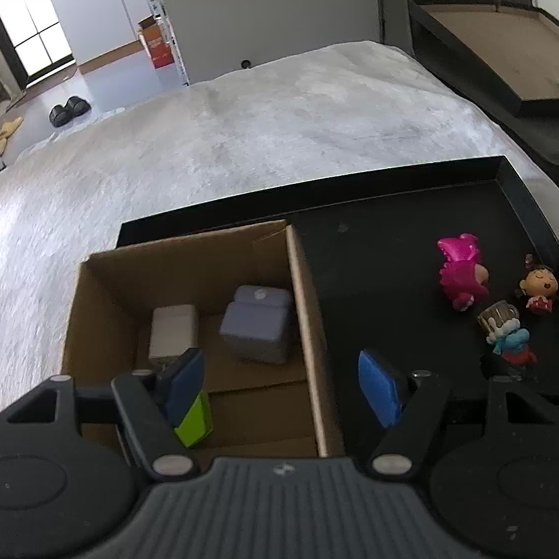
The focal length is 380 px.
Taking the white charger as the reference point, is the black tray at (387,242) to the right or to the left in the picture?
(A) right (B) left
A

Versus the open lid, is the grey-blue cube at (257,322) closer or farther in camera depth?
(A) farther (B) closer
B

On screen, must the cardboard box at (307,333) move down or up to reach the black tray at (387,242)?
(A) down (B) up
B

